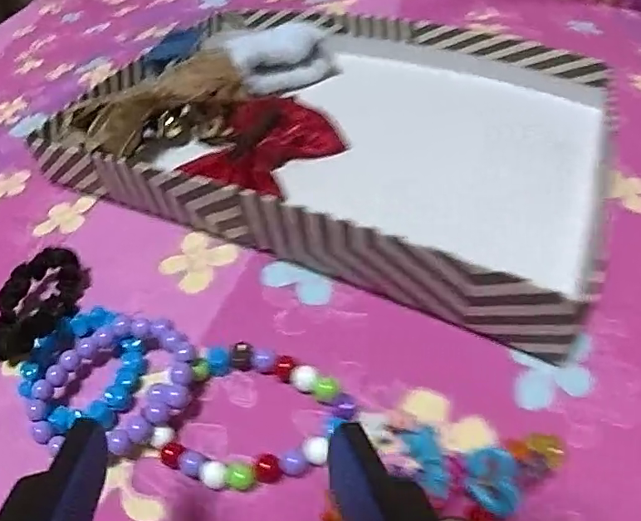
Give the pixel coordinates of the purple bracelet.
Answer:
[144, 389]

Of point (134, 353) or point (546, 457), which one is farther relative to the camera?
point (134, 353)

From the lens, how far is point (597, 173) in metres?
0.252

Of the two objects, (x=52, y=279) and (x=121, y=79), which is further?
(x=121, y=79)

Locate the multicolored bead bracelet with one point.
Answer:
[261,464]

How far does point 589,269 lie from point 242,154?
180 millimetres

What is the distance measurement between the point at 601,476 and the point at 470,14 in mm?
441

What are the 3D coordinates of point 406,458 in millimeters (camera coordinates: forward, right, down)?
(162, 31, 66)

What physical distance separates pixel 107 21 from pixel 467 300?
0.646 meters

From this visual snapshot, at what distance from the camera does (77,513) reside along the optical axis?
0.267 ft

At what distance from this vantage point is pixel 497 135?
0.292 m

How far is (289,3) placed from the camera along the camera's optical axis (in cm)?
53.4

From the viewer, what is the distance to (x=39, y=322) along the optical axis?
0.622 ft

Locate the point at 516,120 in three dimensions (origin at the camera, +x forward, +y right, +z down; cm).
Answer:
(30.3, 12.9, -8.9)

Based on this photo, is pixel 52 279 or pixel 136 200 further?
pixel 136 200

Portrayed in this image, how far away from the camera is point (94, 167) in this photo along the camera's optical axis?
26.2cm

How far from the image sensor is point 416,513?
0.276 feet

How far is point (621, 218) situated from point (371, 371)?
0.165m

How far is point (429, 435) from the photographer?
6.30 inches
